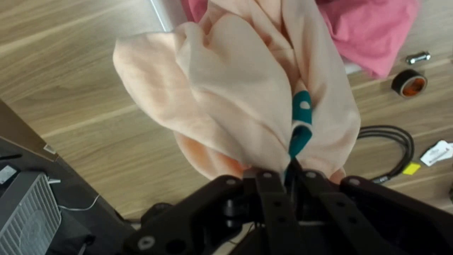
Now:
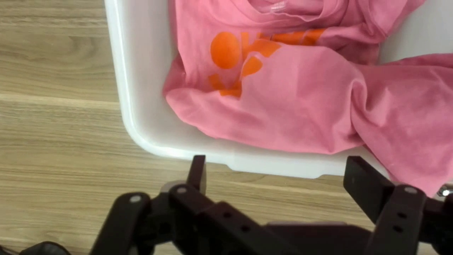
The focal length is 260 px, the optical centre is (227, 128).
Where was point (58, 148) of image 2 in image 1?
[143, 138]
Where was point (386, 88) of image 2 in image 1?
[341, 16]
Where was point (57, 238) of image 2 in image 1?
[161, 198]
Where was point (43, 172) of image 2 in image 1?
[138, 157]
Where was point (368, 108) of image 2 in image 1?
[335, 32]
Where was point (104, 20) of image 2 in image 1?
[145, 40]
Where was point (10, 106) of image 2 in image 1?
[102, 122]
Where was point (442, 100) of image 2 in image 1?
[374, 12]
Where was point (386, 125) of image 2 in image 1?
[349, 38]
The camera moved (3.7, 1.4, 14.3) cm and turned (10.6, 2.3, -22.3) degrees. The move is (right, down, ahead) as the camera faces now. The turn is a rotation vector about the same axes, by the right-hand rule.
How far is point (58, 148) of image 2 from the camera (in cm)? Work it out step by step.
In image 1: (143, 138)
Lens distortion: small
Without the rotation = (143, 138) rotated by (-10.6, -2.3, 22.3) degrees = (124, 150)
Shift in x = 124 - 58 = 66 px
Pixels from centre = 124 - 227 = -103 px
Depth = (focal length × move right - pixels from centre × move ahead) / shift = (260 × 3.7 - (-103) × 14.3) / 66 = (962 - (-1472.9)) / 66 = 2434.9 / 66 = 36.9 cm
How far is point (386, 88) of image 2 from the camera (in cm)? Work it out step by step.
In image 1: (341, 16)
Lens distortion: small
Without the rotation = (341, 16) rotated by (-10.6, -2.3, 22.3) degrees = (347, 115)
Shift in x = 347 - 386 = -39 px
Pixels from centre = 347 - 227 = 120 px
Depth = (focal length × move right - pixels from centre × move ahead) / shift = (260 × 3.7 - 120 × 14.3) / (-39) = (962 - 1716) / (-39) = -754 / (-39) = 19.3 cm
